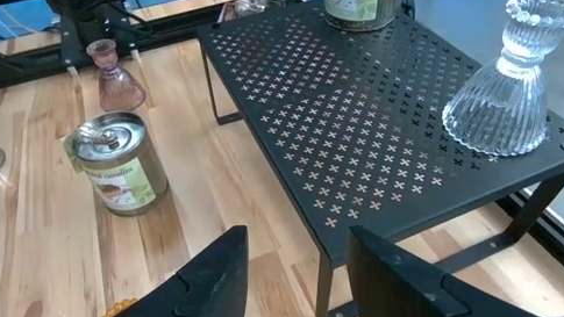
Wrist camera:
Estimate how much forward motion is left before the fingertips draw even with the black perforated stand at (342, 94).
22.8 cm
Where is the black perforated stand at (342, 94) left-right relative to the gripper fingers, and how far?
5.3 cm right
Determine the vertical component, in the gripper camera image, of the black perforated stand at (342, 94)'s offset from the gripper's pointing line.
0.7 cm up
